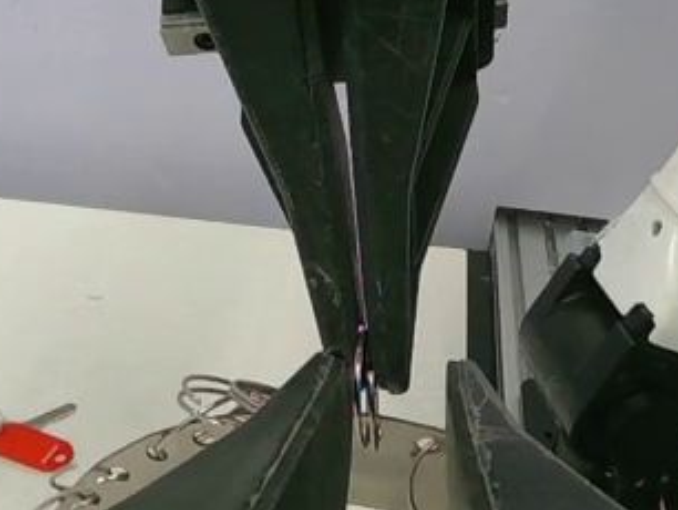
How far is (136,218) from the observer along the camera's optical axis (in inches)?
26.62

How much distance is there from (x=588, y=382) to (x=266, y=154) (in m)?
0.252

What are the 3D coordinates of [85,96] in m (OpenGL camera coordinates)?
(-0.194, 0.122, -0.693)

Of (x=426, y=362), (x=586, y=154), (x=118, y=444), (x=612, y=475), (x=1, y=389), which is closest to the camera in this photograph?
(x=612, y=475)

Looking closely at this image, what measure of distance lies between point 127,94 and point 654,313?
47.2 cm

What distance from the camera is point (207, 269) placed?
627 mm

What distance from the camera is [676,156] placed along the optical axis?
1.168ft

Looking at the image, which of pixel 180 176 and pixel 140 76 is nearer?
pixel 140 76

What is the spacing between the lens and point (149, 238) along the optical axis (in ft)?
2.146

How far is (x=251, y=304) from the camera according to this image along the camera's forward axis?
596mm

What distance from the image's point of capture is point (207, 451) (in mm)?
103

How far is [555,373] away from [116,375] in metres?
0.275

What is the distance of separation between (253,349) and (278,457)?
0.466m

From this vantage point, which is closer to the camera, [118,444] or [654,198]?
[654,198]

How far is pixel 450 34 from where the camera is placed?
165 millimetres

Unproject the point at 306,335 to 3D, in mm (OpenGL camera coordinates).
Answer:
(-20, -53, -573)

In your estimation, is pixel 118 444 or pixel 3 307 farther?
pixel 3 307

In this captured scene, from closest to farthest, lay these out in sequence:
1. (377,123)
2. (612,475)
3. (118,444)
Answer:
1. (377,123)
2. (612,475)
3. (118,444)

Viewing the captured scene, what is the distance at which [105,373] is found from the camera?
537 mm

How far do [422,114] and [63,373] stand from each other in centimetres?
43.7

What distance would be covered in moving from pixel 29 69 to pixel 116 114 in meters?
0.070

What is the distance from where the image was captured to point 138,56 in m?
0.670

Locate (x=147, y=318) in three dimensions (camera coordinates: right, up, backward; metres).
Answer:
(-0.123, -0.041, -0.580)
